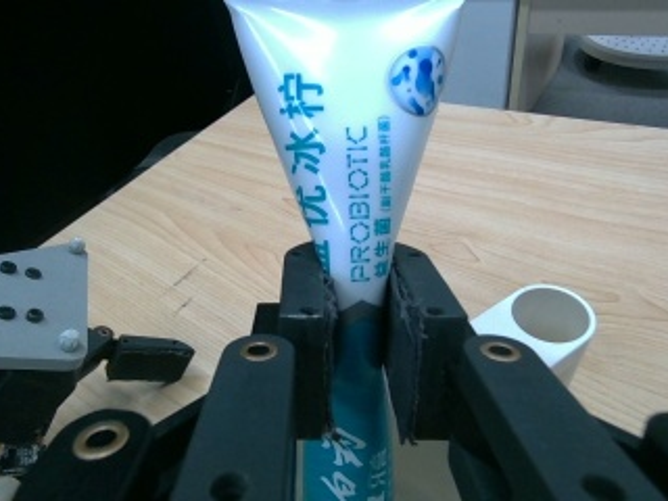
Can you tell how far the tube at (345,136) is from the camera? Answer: 7.6 cm
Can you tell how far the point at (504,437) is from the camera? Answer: 5.7 cm
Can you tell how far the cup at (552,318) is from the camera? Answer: 13.3 cm
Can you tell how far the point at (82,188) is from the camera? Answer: 134.6 cm
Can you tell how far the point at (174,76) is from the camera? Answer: 148.2 cm
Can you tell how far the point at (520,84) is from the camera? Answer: 131.7 cm
